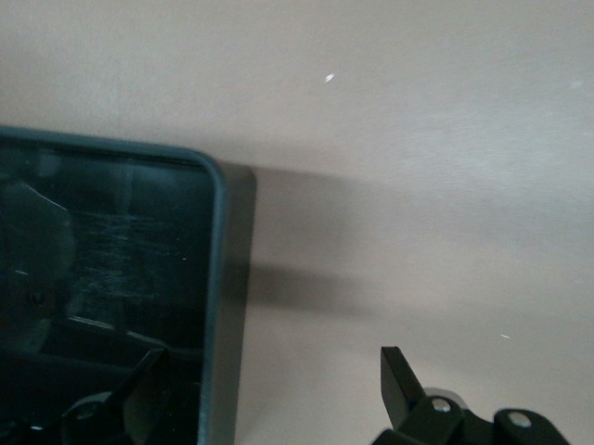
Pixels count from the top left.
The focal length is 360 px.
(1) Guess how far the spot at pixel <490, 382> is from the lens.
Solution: 239 mm
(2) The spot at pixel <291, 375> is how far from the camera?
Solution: 252 mm
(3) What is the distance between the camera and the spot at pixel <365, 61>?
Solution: 210 mm
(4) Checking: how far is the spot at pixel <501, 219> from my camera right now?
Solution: 219 mm
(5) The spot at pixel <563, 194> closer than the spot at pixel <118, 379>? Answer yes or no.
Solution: yes
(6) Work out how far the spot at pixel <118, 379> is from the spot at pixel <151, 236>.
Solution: 110 mm
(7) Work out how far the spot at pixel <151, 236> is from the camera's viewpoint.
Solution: 237 mm
